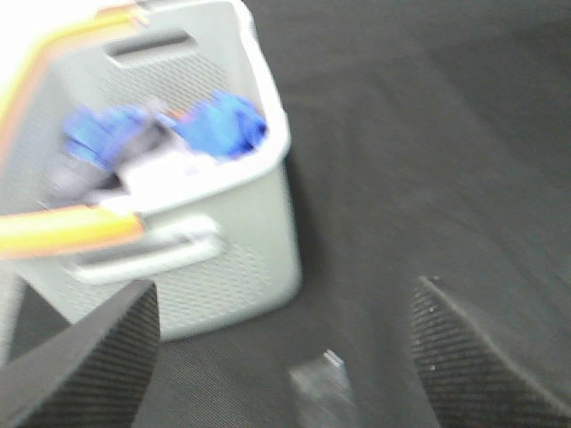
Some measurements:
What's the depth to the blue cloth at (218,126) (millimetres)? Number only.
531
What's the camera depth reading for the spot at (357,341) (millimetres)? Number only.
412
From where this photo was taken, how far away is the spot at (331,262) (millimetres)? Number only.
478
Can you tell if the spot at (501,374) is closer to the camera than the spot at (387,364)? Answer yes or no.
Yes
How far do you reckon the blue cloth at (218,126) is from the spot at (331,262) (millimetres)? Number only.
211
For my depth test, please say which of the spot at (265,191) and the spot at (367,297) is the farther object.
spot at (367,297)
